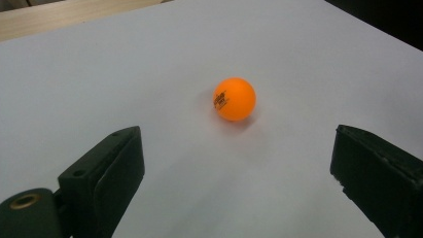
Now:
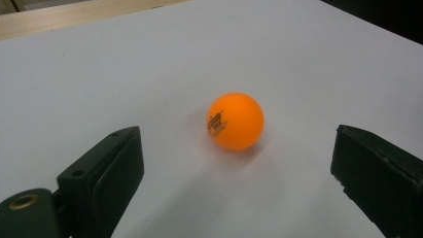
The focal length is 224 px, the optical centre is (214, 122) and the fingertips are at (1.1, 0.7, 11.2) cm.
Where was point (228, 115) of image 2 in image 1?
[229, 95]
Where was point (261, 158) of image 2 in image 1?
[254, 127]
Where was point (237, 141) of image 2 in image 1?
[235, 114]
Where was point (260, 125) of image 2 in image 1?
[253, 103]
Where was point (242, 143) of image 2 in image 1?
[239, 116]
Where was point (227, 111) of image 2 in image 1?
[229, 92]
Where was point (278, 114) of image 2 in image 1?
[269, 96]
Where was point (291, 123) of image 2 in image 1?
[279, 102]
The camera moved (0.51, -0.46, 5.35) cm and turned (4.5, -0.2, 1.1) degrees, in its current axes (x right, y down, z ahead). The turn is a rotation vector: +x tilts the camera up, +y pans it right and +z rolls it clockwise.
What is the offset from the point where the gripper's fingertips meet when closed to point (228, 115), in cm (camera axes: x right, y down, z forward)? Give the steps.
Match in image 1: (229, 95)
Lens distortion: small
Corrected for the turn = (229, 95) rotated by (-4.5, 0.2, -1.1) degrees = (229, 112)
Disparity in y = 112 - 115 = -3 px, too small to triangulate
Depth by eye ≈ 13.8 cm
Right of the camera = (x - centre x) · depth / focal length = (228 - 214) · 13.8 / 224 = 0.9 cm
Down from the camera = (y - centre y) · depth / focal length = (115 - 122) · 13.8 / 224 = -0.4 cm
Offset = (right, down, depth) - fingertips = (0.9, -0.4, 13.8) - (1.1, 0.7, 11.2) = (-0.2, -1.1, 2.6) cm
If I closed now, would that point be between the fingertips? no
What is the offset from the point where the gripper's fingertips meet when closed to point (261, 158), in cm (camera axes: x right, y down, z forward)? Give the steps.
Match in image 1: (254, 127)
Lens distortion: small
Corrected for the turn = (254, 127) rotated by (-4.5, 0.2, -1.1) degrees = (255, 144)
Disparity in y = 144 - 158 = -14 px
Pixels from centre = 144 - 122 = 22 px
Depth = (focal length · move down - pixels from centre · move ahead) / disparity = (224 · (-0.46) - 22 · 5.35) / (-14) = (-103.04 - 117.7) / (-14) = -220.74 / (-14) = 15.8 cm
Right of the camera = (x - centre x) · depth / focal length = (261 - 214) · 15.8 / 224 = 3.3 cm
Down from the camera = (y - centre y) · depth / focal length = (158 - 122) · 15.8 / 224 = 2.5 cm
Offset = (right, down, depth) - fingertips = (3.3, 2.5, 15.8) - (1.1, 0.7, 11.2) = (2.2, 1.8, 4.6) cm
If I closed now, would that point be between the fingertips? no
